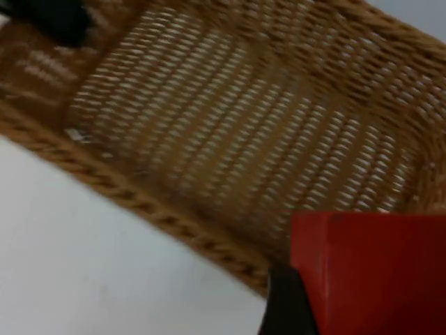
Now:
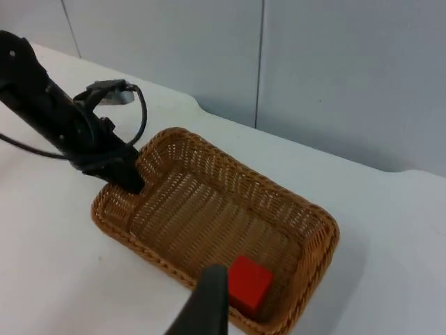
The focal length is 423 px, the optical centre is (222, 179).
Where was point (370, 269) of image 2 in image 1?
out of view
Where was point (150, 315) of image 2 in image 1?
out of view
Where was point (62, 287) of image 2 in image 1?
[57, 322]
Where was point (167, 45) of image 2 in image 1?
out of view
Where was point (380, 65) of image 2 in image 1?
out of view
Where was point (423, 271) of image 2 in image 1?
out of view
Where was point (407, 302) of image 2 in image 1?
out of view
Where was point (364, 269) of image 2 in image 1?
out of view
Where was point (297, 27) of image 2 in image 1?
out of view
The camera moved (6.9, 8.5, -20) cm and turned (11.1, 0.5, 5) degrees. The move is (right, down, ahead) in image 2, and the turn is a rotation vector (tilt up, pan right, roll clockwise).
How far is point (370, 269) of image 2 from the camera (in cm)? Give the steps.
Match in image 1: out of view, so can't triangulate
Depth ≈ 59.8 cm
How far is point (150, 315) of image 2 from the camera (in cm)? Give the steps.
Match in image 1: out of view, so can't triangulate
Depth ≈ 55.9 cm
